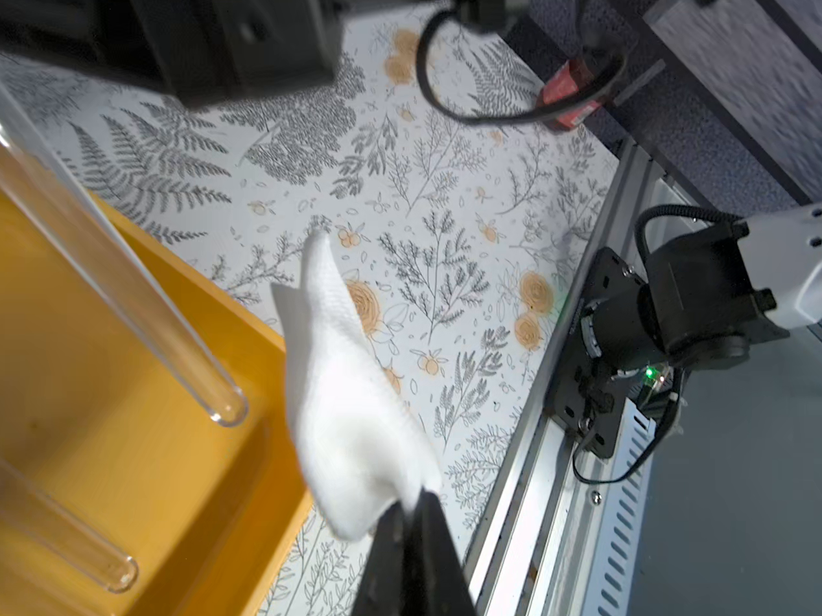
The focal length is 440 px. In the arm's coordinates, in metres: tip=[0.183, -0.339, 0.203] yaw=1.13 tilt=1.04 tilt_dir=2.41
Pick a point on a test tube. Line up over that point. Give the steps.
Test tube: at (107, 562)
Where the gripper would land: (281, 516)
Offset right in the image ≈ -0.067 m
Offset up in the image ≈ -0.017 m
Image right, in the arm's axes = (cos(yaw), sin(yaw)) = (cos(1.13), sin(1.13)) = (0.427, 0.904)
Image up, in the arm's axes = (-sin(yaw), cos(yaw)) = (-0.904, 0.427)
Move = offset right × image right + offset up × image up = -0.067 × (0.427, 0.904) + (-0.017) × (-0.904, 0.427) = (-0.013, -0.068) m
New position = tip + move = (0.183, -0.339) + (-0.013, -0.068) = (0.170, -0.407) m
Length of the move = √((-0.013)² + (-0.068)²) = 0.069 m
Lined up already (within 0.02 m)? 0.069 ≥ 0.02, so no
